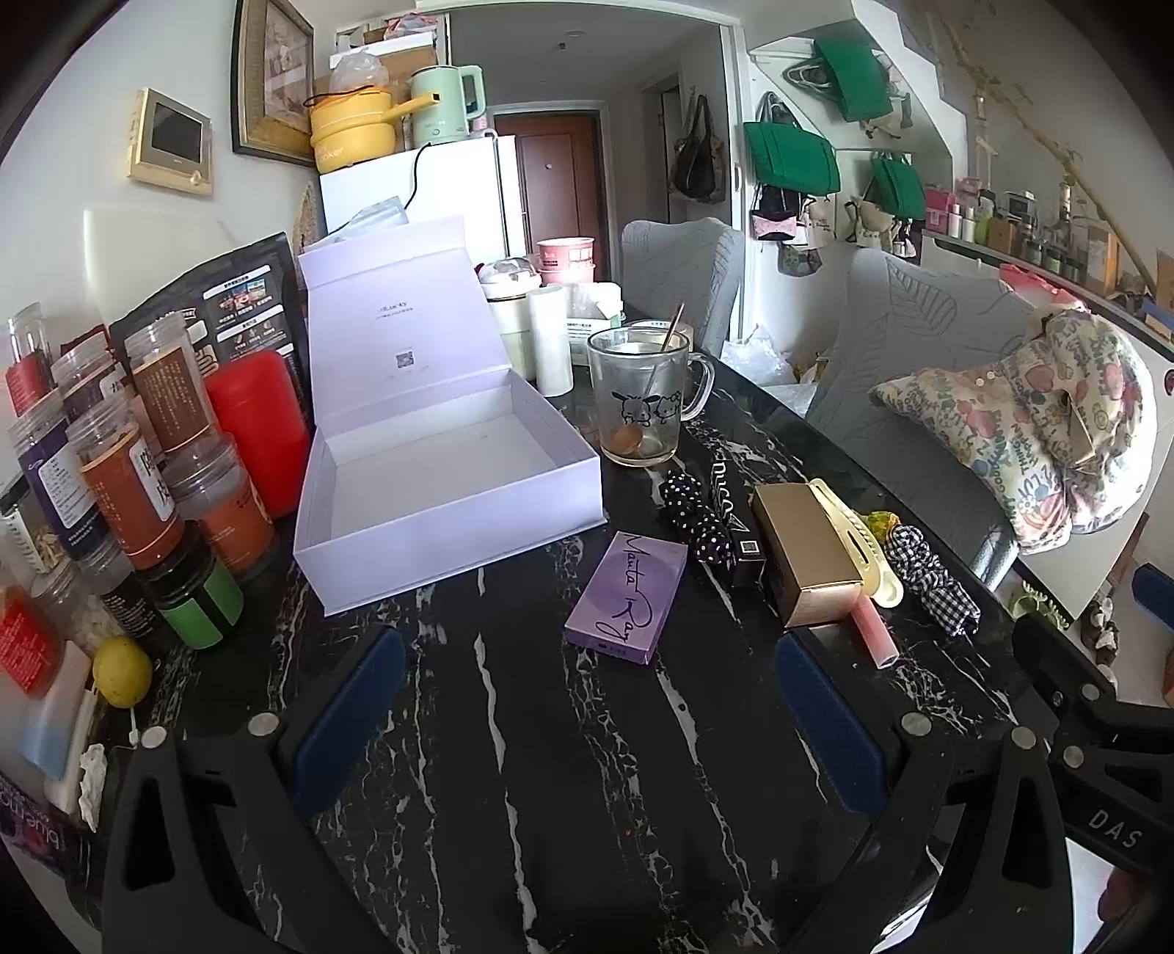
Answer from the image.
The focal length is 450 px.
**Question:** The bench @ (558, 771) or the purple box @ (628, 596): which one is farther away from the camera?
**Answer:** The purple box.

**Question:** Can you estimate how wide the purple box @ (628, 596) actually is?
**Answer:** About 5.2 centimeters.

